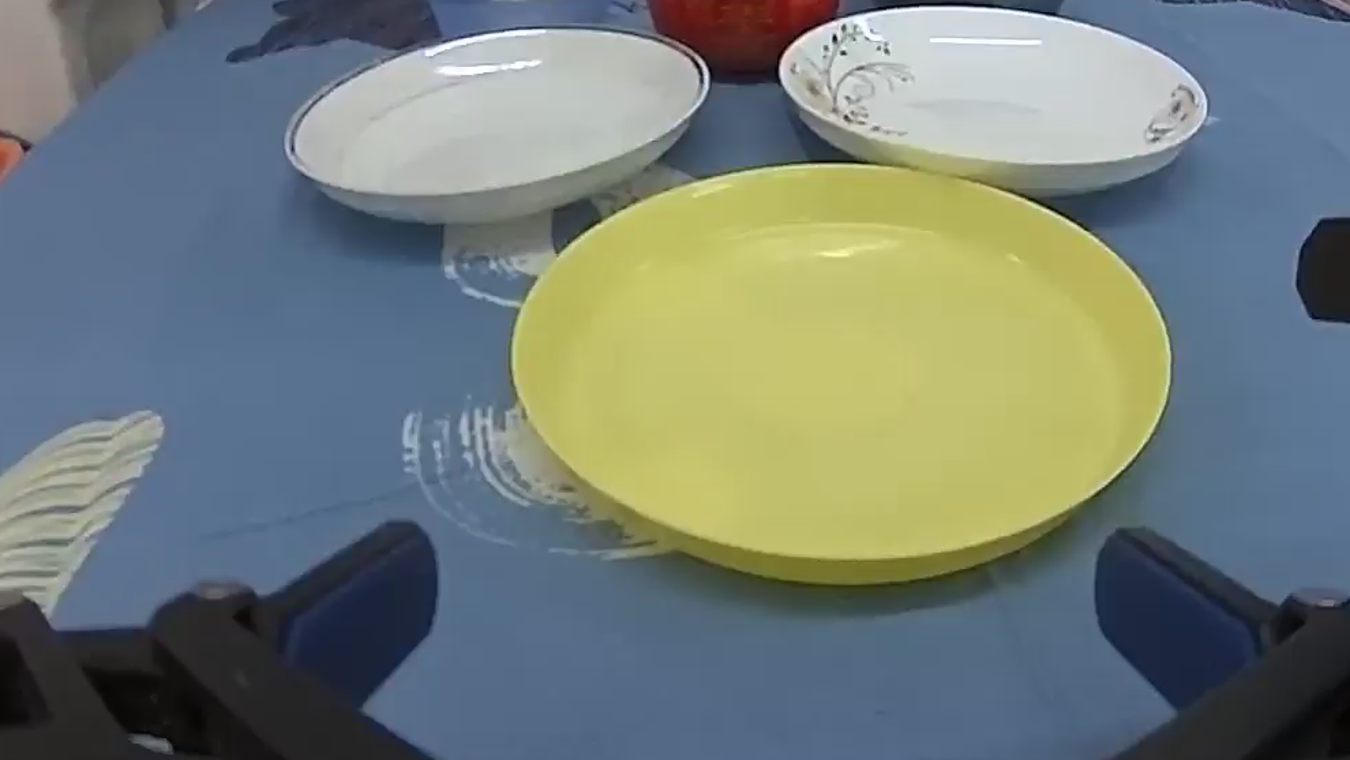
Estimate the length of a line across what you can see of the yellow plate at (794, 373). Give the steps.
Actual size ≈ 17.6 cm
Opposite edges: (513, 374), (1169, 374)
Size in pixels = 1169 − 513 = 656 px
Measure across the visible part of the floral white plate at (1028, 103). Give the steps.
Actual size ≈ 17.6 cm
Opposite edges: (785, 53), (1194, 135)
Size in pixels = √((1194 − 785)² + (135 − 53)²) = 417 px
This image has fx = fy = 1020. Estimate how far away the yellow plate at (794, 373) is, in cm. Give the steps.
Distance = focal length × actual size / size in pixels = 1020 × 17.6 / 656 = 27.4 cm
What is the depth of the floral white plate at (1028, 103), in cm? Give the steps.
Distance = focal length × actual size / size in pixels = 1020 × 17.6 / 417 = 43.1 cm
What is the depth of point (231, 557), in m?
0.225
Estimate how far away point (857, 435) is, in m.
0.266
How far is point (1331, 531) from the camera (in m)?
0.230
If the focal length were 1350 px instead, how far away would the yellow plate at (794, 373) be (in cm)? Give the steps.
Distance = focal length × actual size / size in pixels = 1350 × 17.6 / 656 = 36.2 cm
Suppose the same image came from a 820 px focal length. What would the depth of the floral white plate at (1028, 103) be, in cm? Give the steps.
Distance = focal length × actual size / size in pixels = 820 × 17.6 / 417 = 34.6 cm
